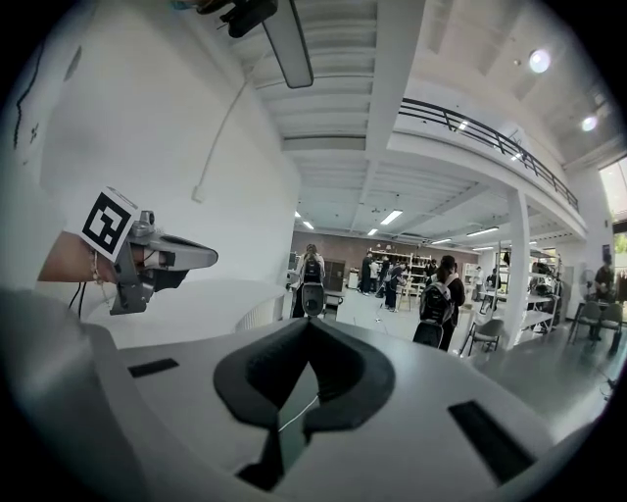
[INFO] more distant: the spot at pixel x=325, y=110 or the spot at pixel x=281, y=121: The spot at pixel x=281, y=121.
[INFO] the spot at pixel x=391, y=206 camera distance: 12.3 feet.
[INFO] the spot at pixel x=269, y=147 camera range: 5.3 feet.
